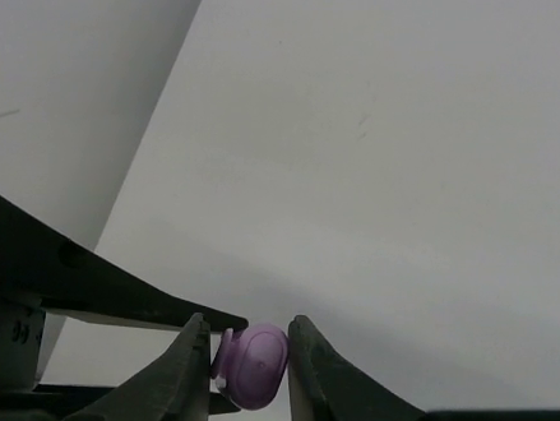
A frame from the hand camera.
Quick one: depth of the spot at pixel column 160, row 339?
Options: 114 cm | 55 cm
55 cm
Need to know if the spot at pixel column 50, row 382 is further from the camera than the spot at pixel column 109, row 190.
Options: No | Yes
No
Given the spot at pixel column 130, row 101 and the spot at pixel column 167, row 313, return the one farther from the camera.
Options: the spot at pixel column 130, row 101 | the spot at pixel column 167, row 313
the spot at pixel column 130, row 101
Give me the depth of the spot at pixel column 536, row 299.
Options: 34 cm | 20 cm | 57 cm | 96 cm
34 cm
Is the spot at pixel column 74, row 380 more distant from the camera than 42 cm?
Options: Yes | No
Yes
